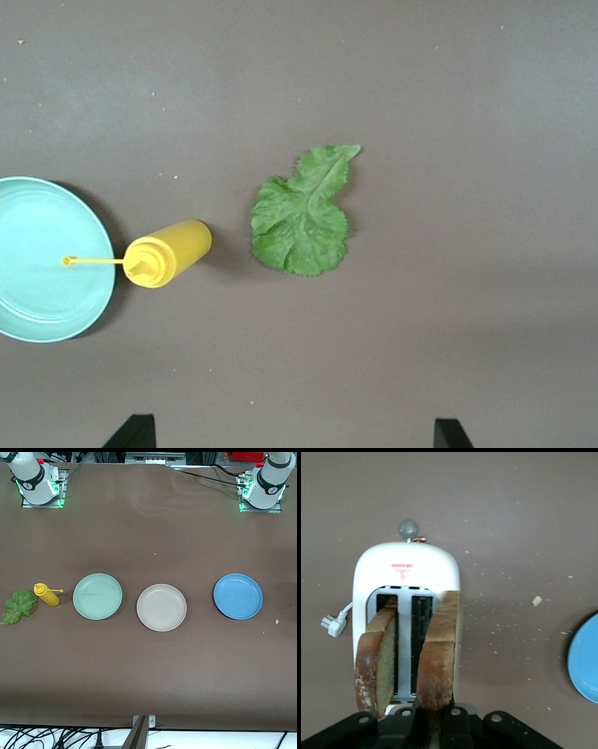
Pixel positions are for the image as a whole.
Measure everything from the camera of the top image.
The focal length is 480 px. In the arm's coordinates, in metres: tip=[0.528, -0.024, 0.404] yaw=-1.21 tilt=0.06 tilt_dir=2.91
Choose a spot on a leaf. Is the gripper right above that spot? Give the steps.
Leaf: at (303, 213)
Where the gripper would land: (329, 251)
Error right in the image ≈ -0.029 m
Error up in the image ≈ 0.045 m
Image right, in the arm's axes = (cos(yaw), sin(yaw)) = (cos(-1.21), sin(-1.21)) = (0.353, -0.936)
Image up, in the arm's axes = (-sin(yaw), cos(yaw)) = (0.936, 0.353)
Move = error right · image right + error up · image up = -0.029 · (0.353, -0.936) + 0.045 · (0.936, 0.353) = (0.032, 0.043) m
Goal = tip + move = (0.528, -0.024) + (0.032, 0.043) = (0.560, 0.019) m
Length of the move = √(0.032² + 0.043²) = 0.054 m
Lined up (within 0.02 m)? 0.054 ≥ 0.02, so no
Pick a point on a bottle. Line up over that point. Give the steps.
Bottle: at (169, 253)
Where the gripper would land: (329, 251)
Error right in the image ≈ -0.141 m
Error up in the image ≈ 0.020 m
Image right, in the arm's axes = (cos(yaw), sin(yaw)) = (cos(-1.21), sin(-1.21)) = (0.353, -0.936)
Image up, in the arm's axes = (-sin(yaw), cos(yaw)) = (0.936, 0.353)
Move = error right · image right + error up · image up = -0.141 · (0.353, -0.936) + 0.020 · (0.936, 0.353) = (-0.031, 0.139) m
Goal = tip + move = (0.528, -0.024) + (-0.031, 0.139) = (0.497, 0.115) m
Length of the move = √((-0.031)² + 0.139²) = 0.142 m
Lined up already (within 0.02 m)? 0.142 ≥ 0.02, so no
